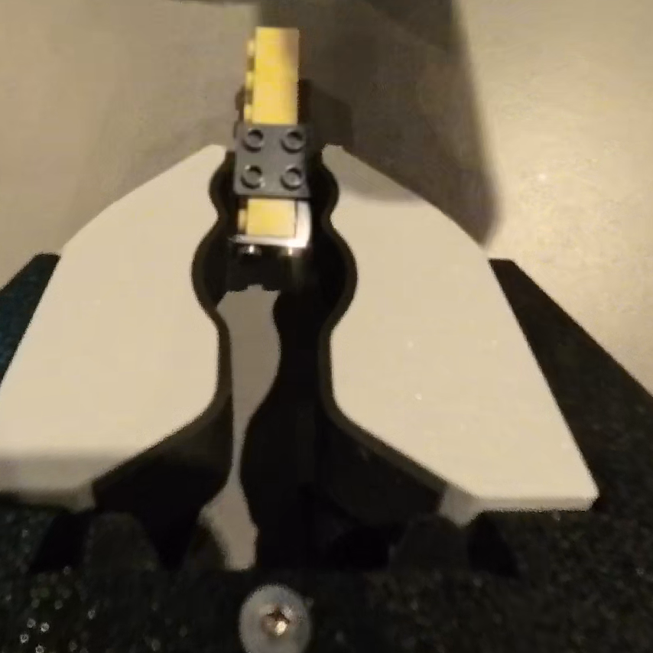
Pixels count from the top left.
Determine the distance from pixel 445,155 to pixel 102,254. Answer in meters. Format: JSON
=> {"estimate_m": 0.087}
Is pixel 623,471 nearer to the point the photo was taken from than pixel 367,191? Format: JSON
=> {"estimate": true}
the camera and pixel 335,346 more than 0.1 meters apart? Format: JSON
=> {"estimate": false}
